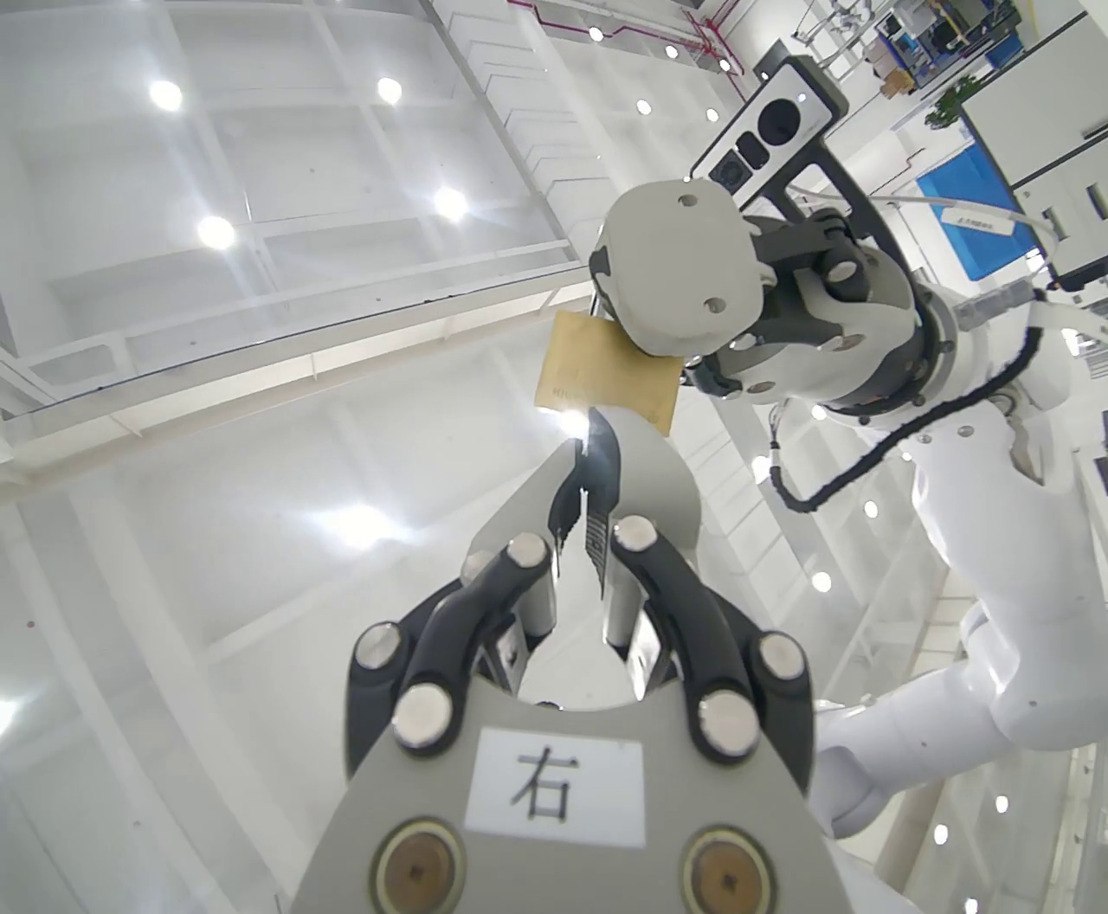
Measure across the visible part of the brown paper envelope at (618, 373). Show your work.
True size: about 4.0 cm
Edges: (545, 357), (678, 386)
Size in pixels = sqrt((678 - 545)^2 + (386 - 357)^2) = 136 px
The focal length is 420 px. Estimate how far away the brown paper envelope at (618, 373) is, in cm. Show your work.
Depth = focal length * true size / size in pixels = 420 * 4.0 / 136 = 12.4 cm
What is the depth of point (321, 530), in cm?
256.4
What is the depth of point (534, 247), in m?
3.697
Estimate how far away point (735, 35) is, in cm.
512.8
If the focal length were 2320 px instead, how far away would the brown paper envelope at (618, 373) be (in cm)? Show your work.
Depth = focal length * true size / size in pixels = 2320 * 4.0 / 136 = 68.2 cm
